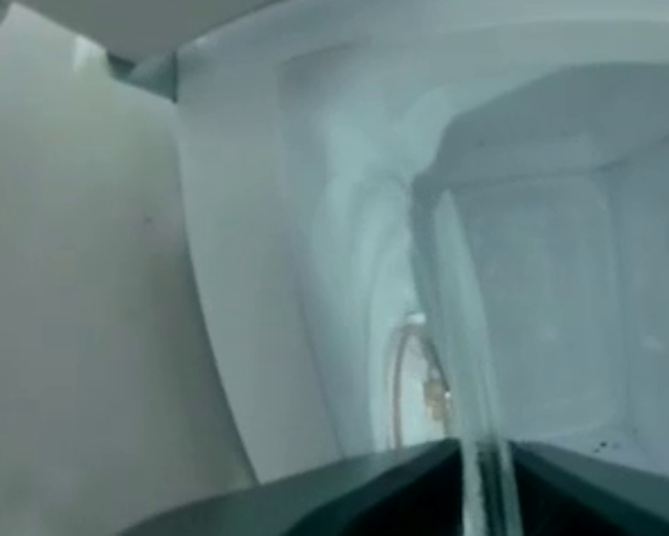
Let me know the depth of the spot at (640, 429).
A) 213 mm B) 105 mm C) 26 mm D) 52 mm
A
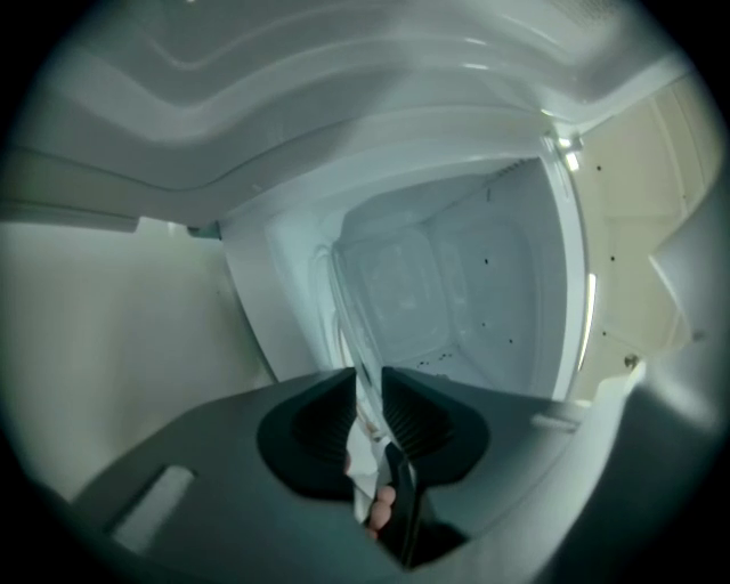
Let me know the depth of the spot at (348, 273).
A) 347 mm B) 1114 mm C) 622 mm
A
